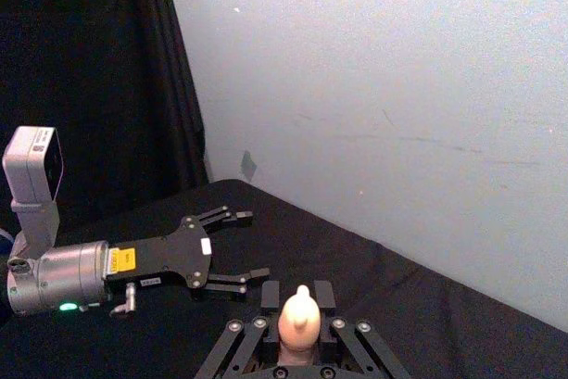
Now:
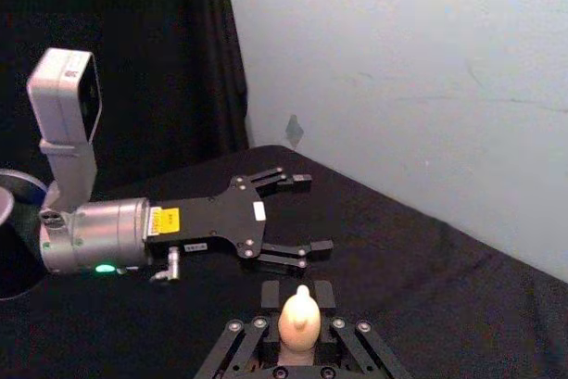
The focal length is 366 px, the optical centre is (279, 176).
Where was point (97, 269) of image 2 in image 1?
[61, 307]
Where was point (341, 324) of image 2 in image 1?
on the gripper
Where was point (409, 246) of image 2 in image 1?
[348, 268]
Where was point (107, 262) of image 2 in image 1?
[70, 301]
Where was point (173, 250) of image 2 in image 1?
[130, 286]
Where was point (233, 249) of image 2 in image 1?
[183, 281]
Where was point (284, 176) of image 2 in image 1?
[228, 214]
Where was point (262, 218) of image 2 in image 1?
[208, 252]
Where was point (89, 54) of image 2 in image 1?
[52, 129]
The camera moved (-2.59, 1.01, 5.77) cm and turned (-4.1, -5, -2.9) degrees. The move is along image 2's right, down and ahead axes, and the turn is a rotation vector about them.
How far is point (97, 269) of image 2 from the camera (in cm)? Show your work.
In image 1: (61, 307)
Lens distortion: small
With the camera's turn undone = (61, 307) rotated by (4.1, 5, 2.9) degrees = (101, 263)
Parallax in y = 263 - 269 = -6 px, too small to triangulate
Depth ≈ 28.8 cm
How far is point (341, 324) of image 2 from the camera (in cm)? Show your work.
In image 1: it moves with the camera, so can't triangulate
Depth ≈ 13.2 cm
